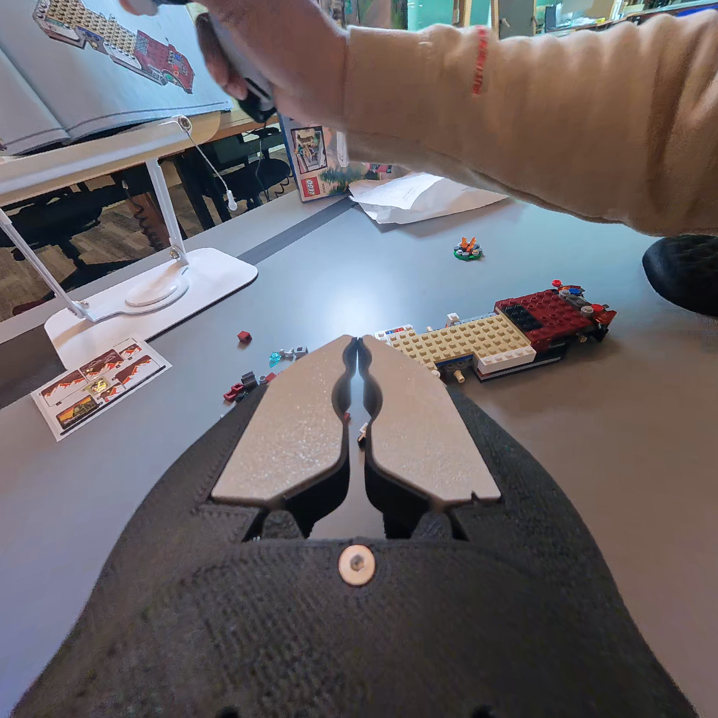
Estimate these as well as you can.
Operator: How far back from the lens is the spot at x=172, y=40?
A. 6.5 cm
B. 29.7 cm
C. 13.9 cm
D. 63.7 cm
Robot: B
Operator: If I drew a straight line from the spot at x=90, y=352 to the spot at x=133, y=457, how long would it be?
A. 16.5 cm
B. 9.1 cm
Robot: A
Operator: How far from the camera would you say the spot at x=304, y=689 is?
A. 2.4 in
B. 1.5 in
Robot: B
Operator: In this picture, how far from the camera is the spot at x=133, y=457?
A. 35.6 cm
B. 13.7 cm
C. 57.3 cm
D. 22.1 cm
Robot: D
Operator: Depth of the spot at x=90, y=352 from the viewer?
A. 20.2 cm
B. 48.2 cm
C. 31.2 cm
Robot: C
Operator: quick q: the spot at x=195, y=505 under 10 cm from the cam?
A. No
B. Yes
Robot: B
